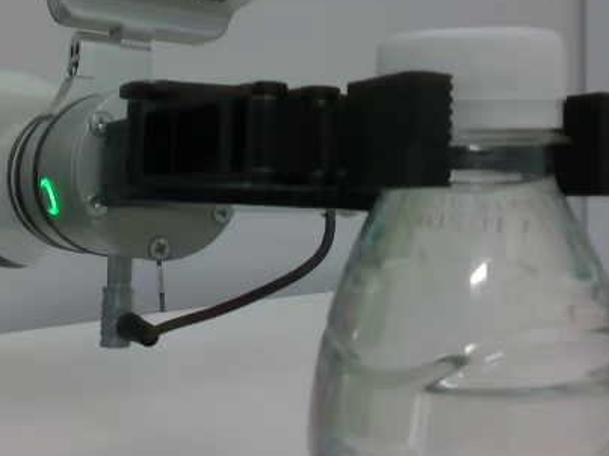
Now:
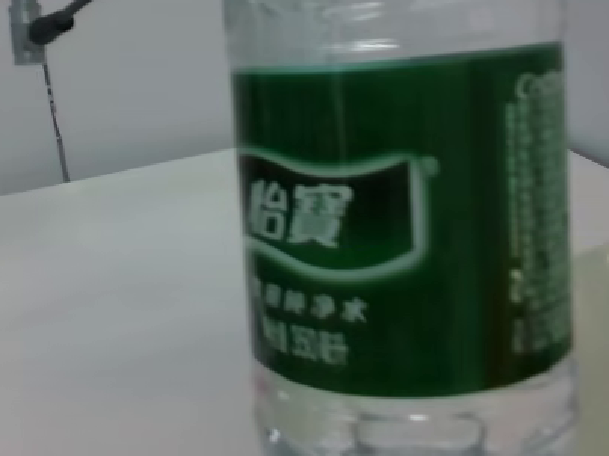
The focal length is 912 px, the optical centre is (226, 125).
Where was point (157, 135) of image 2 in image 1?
[252, 270]
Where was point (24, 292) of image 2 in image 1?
[112, 429]
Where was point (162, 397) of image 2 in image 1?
out of view
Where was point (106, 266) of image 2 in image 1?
[193, 410]
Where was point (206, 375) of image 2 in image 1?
out of view
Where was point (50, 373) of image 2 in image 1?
out of view
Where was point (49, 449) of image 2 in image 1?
out of view
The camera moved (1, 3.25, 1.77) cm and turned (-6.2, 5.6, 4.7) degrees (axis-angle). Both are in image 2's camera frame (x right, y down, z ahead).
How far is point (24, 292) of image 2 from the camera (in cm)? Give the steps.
In image 1: (112, 429)
Lens distortion: small
Without the rotation = (112, 429) rotated by (6.2, -5.6, -4.7) degrees = (46, 338)
Shift in y = 338 - 292 = 46 px
Pixels from centre = 338 - 125 = 213 px
Depth = (focal length · move down - pixels from centre · move ahead) / shift = (912 · 3.25 - 213 · 1.77) / 46 = (2964 - 377.01) / 46 = 2586.99 / 46 = 56.2 cm
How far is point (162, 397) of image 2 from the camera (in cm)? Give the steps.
In image 1: out of view, so can't triangulate
Depth by eye ≈ 44.4 cm
